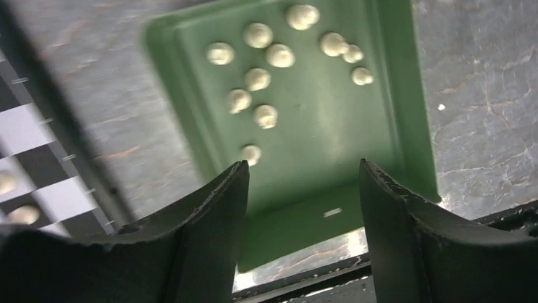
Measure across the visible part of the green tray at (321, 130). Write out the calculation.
Physical size ≈ 18.6 cm
Edges: (190, 148), (419, 72)
Apparent size = √((419 - 190)² + (148 - 72)²) = 241 px
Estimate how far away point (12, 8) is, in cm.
22.1
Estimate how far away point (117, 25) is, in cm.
23.6
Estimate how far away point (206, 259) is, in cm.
8.4
